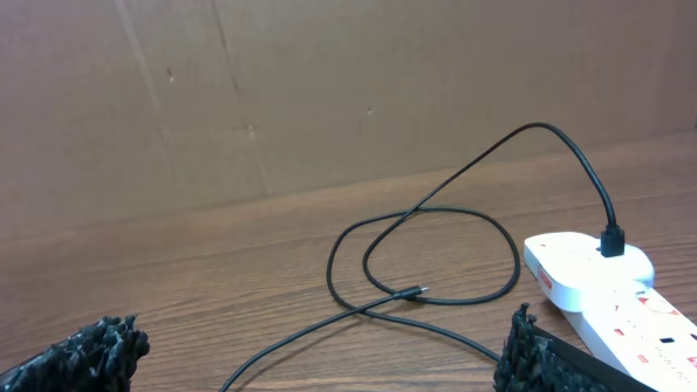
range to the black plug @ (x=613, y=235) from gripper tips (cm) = 27.5
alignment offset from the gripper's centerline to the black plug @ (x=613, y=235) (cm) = right 20.9, down 6.6
